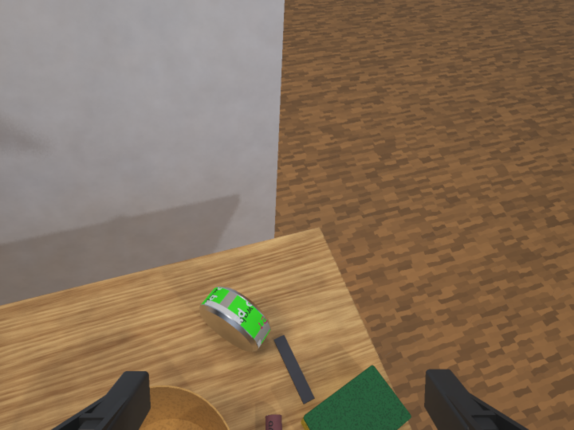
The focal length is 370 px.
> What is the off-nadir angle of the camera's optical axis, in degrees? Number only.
37
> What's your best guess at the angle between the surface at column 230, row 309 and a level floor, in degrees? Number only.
2
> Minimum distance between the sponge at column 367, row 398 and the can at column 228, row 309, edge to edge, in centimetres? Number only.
8.5
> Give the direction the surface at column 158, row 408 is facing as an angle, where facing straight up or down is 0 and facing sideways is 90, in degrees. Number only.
67
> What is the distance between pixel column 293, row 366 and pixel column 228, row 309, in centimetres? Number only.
11.8
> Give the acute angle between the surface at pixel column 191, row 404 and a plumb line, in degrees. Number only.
16
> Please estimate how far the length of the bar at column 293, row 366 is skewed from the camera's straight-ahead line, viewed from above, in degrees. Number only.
30
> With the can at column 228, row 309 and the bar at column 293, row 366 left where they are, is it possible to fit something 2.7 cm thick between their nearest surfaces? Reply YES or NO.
NO
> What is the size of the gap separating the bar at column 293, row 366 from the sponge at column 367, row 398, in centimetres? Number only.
1.0
